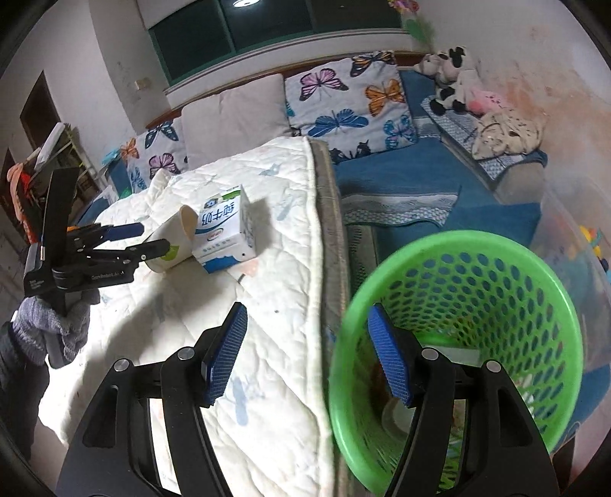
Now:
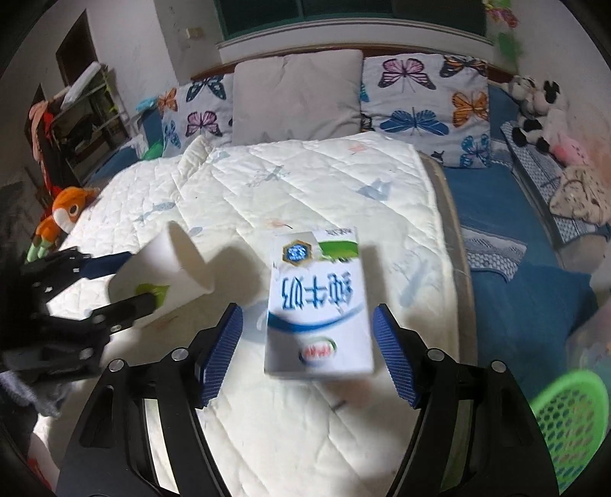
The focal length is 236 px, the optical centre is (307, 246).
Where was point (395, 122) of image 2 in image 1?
[320, 127]
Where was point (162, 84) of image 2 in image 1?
[122, 136]
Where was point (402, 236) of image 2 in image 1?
[284, 188]
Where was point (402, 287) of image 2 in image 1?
[279, 212]
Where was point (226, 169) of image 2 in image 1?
[180, 186]
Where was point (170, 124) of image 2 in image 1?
[134, 170]
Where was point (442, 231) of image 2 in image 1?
[314, 179]
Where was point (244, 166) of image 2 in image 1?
[192, 181]
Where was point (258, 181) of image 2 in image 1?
[201, 187]
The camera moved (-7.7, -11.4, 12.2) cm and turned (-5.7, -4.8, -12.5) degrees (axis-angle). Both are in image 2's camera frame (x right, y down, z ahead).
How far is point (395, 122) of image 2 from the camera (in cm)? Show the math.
Match in image 1: (320, 127)
Lens distortion: too large to triangulate
Depth by eye: about 75.6 cm
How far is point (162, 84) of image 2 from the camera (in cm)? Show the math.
Match in image 1: (122, 136)
Lens distortion: too large to triangulate
Depth by eye: about 105.4 cm
